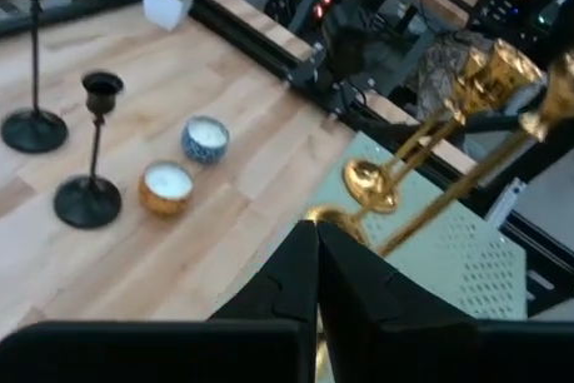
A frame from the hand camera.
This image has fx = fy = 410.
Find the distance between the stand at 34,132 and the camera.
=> approx. 47.6 cm
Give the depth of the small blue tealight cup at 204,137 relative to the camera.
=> approx. 56.0 cm
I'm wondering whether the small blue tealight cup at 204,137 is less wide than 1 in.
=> no
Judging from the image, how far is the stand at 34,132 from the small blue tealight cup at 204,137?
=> approx. 20.5 cm
